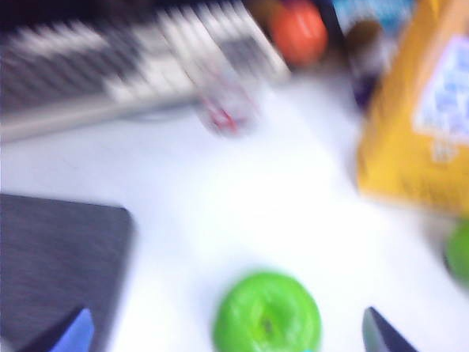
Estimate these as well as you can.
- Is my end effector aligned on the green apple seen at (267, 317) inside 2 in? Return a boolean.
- False
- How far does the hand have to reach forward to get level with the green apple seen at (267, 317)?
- 96 mm
